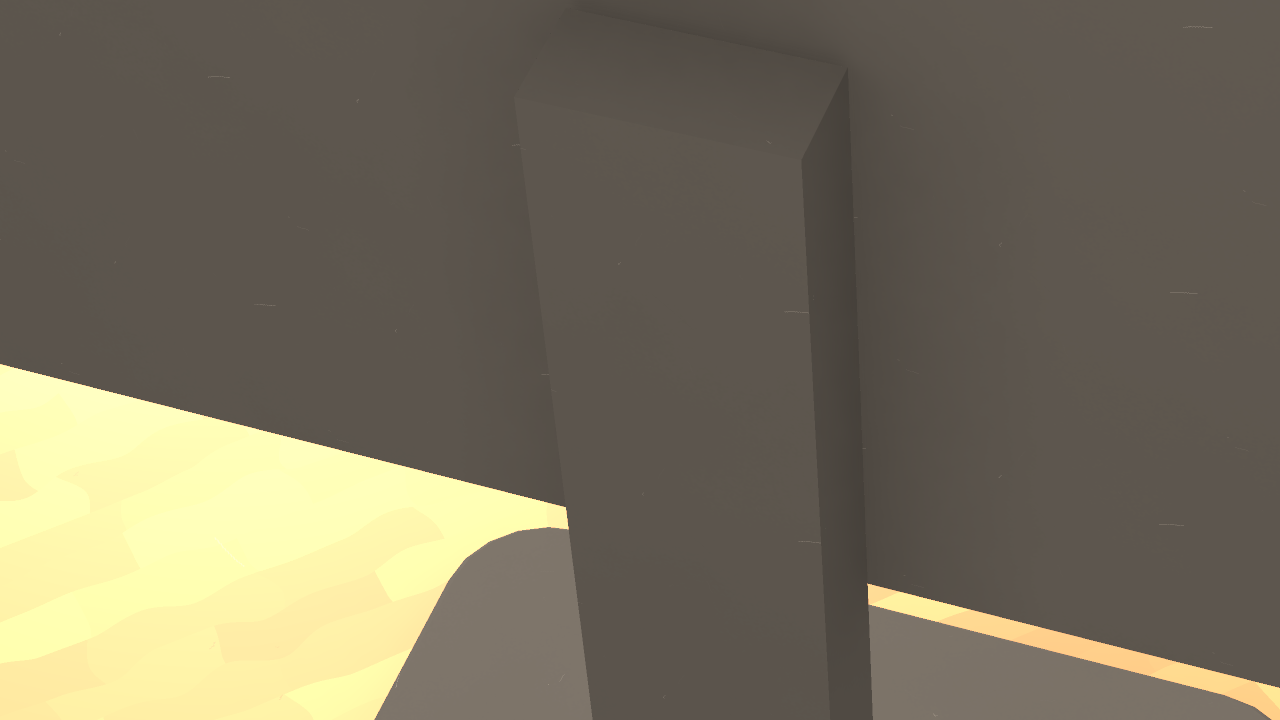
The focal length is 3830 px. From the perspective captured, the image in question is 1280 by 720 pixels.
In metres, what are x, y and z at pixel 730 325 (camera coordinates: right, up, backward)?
(0.017, 0.006, -0.715)

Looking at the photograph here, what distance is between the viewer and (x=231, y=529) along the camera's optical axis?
3.272 ft

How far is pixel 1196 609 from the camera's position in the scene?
767 millimetres

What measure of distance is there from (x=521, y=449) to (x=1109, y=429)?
0.450ft

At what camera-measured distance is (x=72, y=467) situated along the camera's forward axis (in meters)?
1.02

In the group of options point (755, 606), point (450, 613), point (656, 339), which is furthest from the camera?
point (450, 613)

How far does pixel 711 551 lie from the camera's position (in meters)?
0.77

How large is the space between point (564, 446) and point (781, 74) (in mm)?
106

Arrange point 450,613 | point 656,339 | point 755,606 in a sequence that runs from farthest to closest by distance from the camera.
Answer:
1. point 450,613
2. point 755,606
3. point 656,339

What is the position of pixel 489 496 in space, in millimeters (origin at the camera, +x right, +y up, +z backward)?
(-39, -36, -999)

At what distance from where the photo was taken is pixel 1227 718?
36.29 inches

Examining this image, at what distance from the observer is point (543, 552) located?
0.97 metres

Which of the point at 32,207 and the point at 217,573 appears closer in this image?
the point at 32,207

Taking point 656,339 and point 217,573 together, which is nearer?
point 656,339

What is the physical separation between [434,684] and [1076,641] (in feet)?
0.52

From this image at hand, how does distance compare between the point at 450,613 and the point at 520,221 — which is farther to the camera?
the point at 450,613

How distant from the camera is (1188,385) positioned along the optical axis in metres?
0.72

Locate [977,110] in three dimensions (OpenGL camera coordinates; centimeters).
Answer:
(6.1, 4.5, -68.9)

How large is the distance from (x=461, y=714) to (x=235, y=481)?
109 millimetres

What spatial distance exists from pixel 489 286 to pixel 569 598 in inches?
7.86

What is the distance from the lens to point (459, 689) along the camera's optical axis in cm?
94.4

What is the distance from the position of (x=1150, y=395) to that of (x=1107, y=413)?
1.1 centimetres

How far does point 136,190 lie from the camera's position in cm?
79.7
